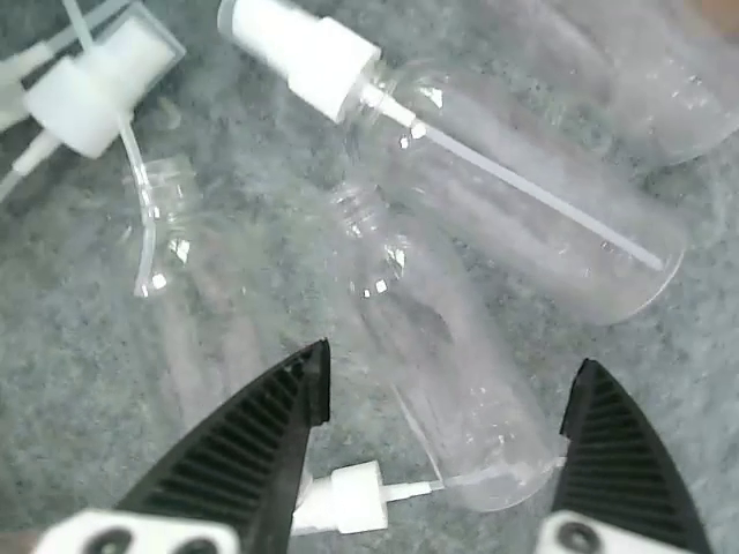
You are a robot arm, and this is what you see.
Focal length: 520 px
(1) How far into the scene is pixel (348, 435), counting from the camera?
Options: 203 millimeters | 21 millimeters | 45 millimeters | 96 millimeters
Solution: 203 millimeters
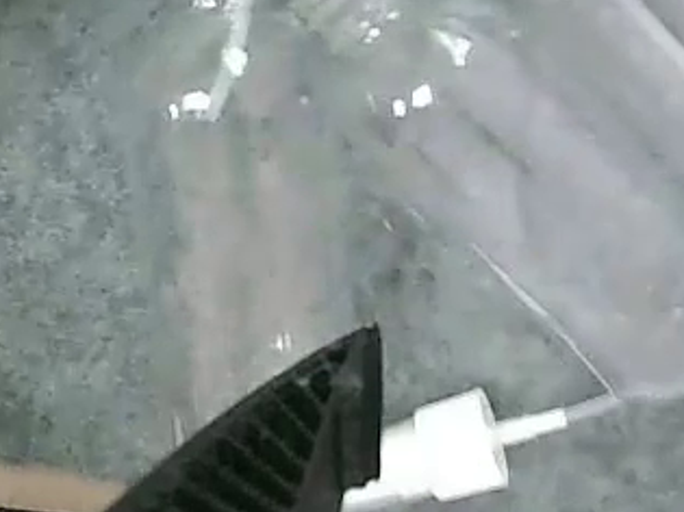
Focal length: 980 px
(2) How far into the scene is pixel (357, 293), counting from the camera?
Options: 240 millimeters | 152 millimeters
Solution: 240 millimeters
